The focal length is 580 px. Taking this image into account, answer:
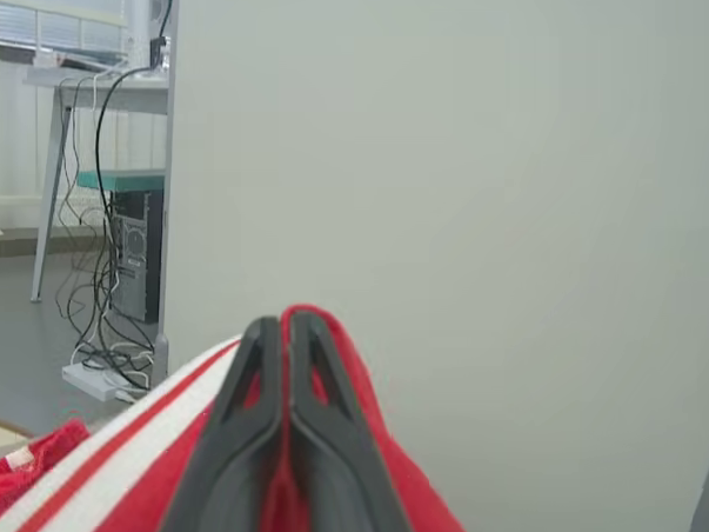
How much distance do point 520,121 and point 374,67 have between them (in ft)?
0.68

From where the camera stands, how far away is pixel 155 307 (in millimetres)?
1725

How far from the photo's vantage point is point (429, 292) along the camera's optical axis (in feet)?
2.28

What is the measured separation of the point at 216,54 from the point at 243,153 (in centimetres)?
17.7

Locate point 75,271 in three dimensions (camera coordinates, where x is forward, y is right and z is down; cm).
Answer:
(210.1, -105.8, 1.9)

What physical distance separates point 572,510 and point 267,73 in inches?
26.78

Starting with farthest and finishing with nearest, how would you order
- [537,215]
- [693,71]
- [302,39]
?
[302,39] → [537,215] → [693,71]

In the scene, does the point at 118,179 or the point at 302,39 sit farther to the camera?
the point at 118,179

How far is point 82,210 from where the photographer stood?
7.816 feet

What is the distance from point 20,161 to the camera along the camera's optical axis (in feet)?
7.30

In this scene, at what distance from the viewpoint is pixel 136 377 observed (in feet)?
4.46

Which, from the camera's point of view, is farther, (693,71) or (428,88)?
(428,88)

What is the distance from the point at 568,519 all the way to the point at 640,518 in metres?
0.07

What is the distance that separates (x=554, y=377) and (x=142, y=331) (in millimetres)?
1370

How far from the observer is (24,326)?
158.0 cm

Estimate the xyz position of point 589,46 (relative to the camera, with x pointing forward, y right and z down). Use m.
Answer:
(0.550, 0.207, -0.195)

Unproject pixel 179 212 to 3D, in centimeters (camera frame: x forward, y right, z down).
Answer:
(108.0, -33.4, -10.3)

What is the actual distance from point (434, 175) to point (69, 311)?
4.803ft

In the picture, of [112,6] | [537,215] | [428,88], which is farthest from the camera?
[112,6]

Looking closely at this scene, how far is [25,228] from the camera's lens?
7.462 ft

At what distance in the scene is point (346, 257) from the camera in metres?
0.78

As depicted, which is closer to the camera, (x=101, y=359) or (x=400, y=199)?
(x=400, y=199)

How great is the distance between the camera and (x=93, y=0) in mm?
2250
